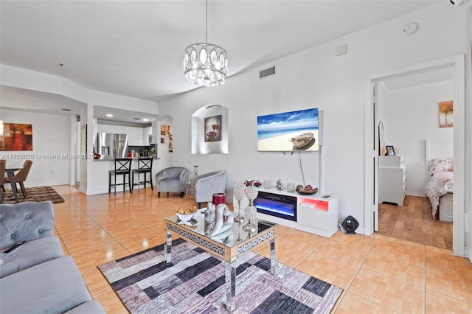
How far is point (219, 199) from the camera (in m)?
2.252
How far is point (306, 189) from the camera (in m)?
3.205
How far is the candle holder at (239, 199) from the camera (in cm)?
213.5
